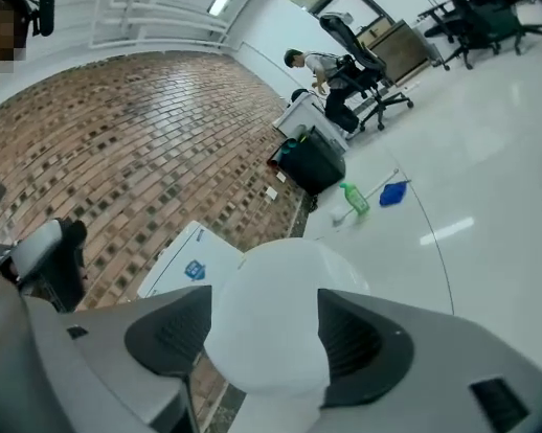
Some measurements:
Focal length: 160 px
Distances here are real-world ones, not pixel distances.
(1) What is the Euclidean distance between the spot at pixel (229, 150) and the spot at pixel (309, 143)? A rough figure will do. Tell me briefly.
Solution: Approximately 64 cm.
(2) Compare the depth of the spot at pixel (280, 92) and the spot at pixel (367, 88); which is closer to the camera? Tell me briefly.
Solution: The nearer one is the spot at pixel (367, 88).
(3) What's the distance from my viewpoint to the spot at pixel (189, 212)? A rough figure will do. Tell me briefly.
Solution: Somewhere near 77 cm.
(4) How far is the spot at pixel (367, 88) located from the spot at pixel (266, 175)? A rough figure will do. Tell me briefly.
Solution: I get 140 cm.
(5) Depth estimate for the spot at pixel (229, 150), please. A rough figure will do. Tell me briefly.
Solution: It's 113 cm away.
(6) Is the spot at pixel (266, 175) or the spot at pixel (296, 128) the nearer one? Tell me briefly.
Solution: Should be the spot at pixel (266, 175).
